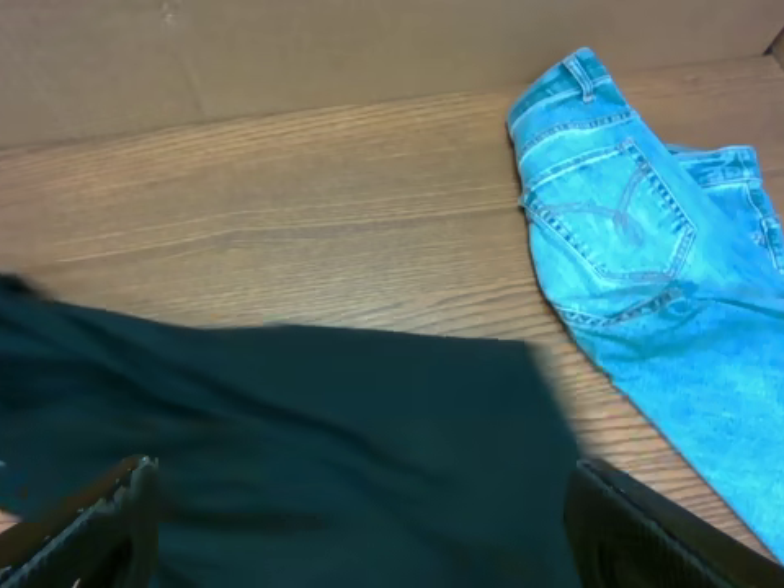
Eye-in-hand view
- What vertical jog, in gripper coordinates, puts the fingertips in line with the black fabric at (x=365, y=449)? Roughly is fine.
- Move the gripper 8 inches down.
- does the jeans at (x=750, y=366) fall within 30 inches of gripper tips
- Yep
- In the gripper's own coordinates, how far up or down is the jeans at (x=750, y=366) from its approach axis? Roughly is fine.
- It's 6 inches down.
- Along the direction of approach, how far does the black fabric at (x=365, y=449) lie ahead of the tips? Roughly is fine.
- 10 inches from the fingertips.
